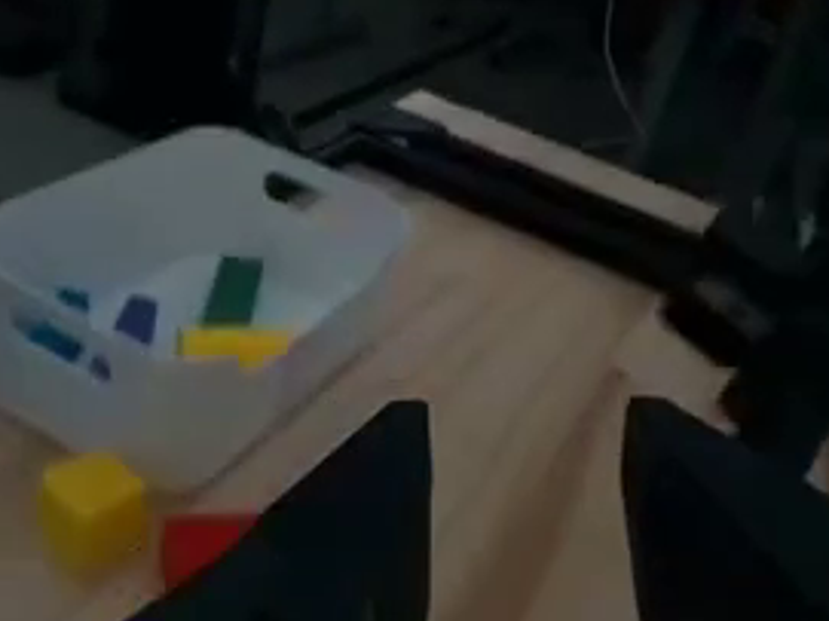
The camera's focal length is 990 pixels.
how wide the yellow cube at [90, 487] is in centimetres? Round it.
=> ~4cm
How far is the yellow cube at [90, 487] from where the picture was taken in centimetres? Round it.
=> ~38cm
